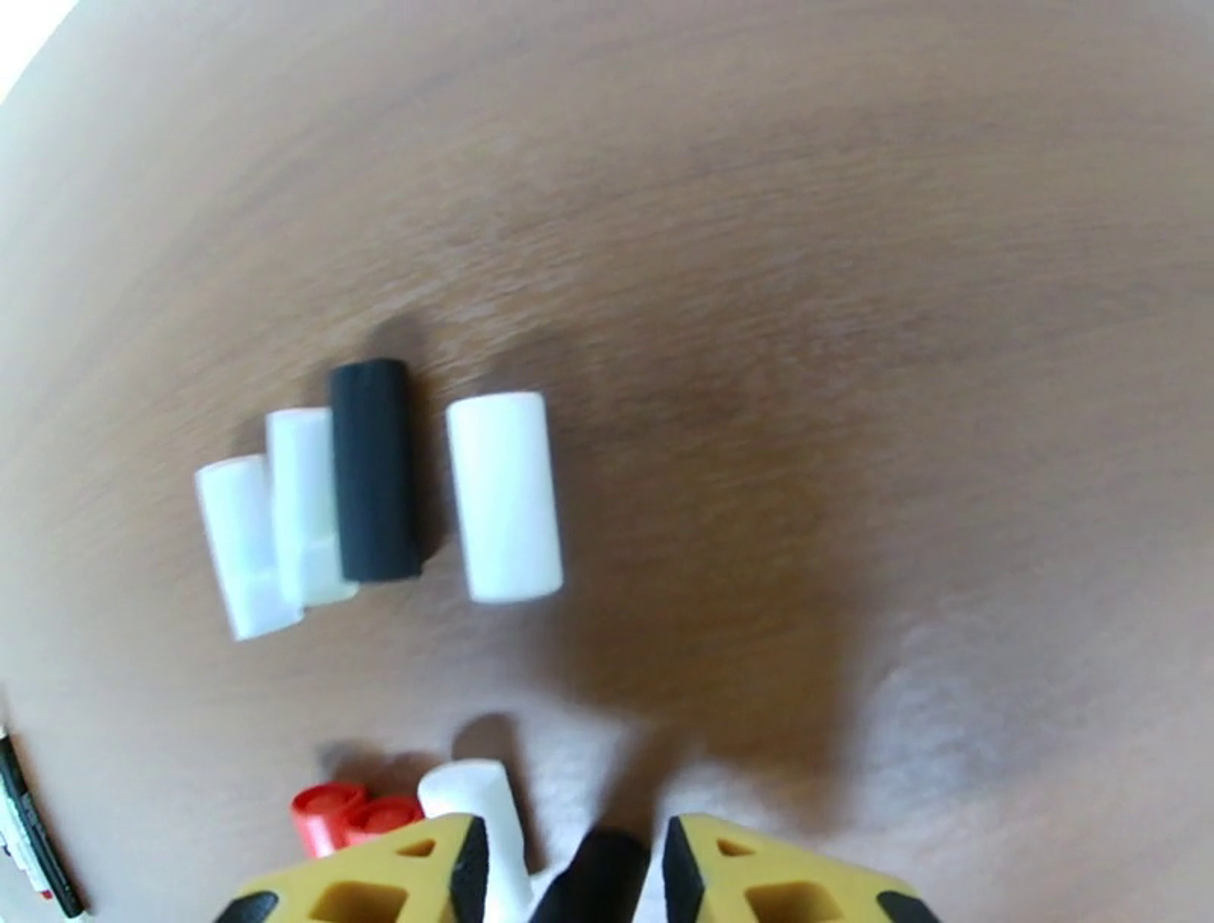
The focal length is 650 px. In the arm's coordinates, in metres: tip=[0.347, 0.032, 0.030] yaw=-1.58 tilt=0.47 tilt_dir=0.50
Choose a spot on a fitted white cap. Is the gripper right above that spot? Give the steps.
Fitted white cap: pixel (234, 488)
Spot straight below the gripper: (633, 769)
Offset right in the picture ≈ -0.079 m
Offset up in the picture ≈ 0.052 m
Picture right, in the arm's axes = (cos(yaw), sin(yaw)) = (cos(-1.58), sin(-1.58)) = (-0.009, -1.000)
Picture up, in the arm's axes = (-sin(yaw), cos(yaw)) = (1.000, -0.009)
Move = offset right × picture right + offset up × picture up = -0.079 × (-0.009, -1.000) + 0.052 × (1.000, -0.009) = (0.053, 0.079) m
Goal = tip + move = (0.347, 0.032) + (0.053, 0.079) = (0.400, 0.111) m
Length of the move = √(0.053² + 0.079²) = 0.095 m
Lined up (within 0.02 m)? 0.095 ≥ 0.02, so no
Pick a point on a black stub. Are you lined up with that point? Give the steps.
Black stub: pixel (369, 392)
Spot straight below the gripper: (633, 769)
Offset right in the picture ≈ -0.043 m
Offset up in the picture ≈ 0.069 m
Picture right, in the arm's axes = (cos(yaw), sin(yaw)) = (cos(-1.58), sin(-1.58)) = (-0.009, -1.000)
Picture up, in the arm's axes = (-sin(yaw), cos(yaw)) = (1.000, -0.009)
Move = offset right × picture right + offset up × picture up = -0.043 × (-0.009, -1.000) + 0.069 × (1.000, -0.009) = (0.069, 0.042) m
Goal = tip + move = (0.347, 0.032) + (0.069, 0.042) = (0.416, 0.074) m
Length of the move = √(0.069² + 0.042²) = 0.081 m
Lined up (within 0.02 m)? 0.081 ≥ 0.02, so no
